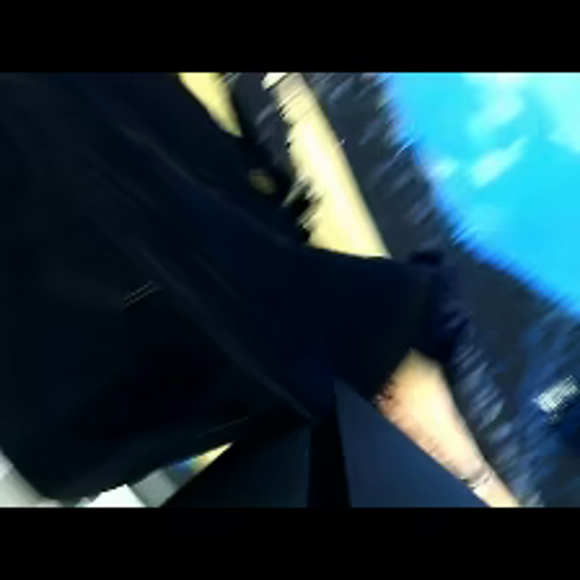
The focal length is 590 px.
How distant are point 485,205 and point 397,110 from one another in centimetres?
9.3

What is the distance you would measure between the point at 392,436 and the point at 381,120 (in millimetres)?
352

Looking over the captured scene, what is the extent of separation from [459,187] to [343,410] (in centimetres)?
33.1

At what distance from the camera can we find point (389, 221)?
1.420 ft

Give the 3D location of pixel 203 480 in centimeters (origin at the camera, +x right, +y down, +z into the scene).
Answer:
(-0.9, 2.9, 10.7)

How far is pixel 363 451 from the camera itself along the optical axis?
120 millimetres

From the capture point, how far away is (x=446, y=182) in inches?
16.76

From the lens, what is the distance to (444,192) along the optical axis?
42.7 centimetres

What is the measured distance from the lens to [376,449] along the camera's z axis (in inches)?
4.73

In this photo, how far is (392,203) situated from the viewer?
0.432 metres

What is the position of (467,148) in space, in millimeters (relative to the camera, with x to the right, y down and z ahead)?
(152, -123, 421)

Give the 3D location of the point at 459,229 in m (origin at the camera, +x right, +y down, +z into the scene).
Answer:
(0.149, -0.067, 0.427)

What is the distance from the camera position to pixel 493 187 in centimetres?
42.0

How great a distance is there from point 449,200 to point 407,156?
44 millimetres

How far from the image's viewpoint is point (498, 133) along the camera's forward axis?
1.363 ft

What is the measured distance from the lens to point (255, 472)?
0.111 m
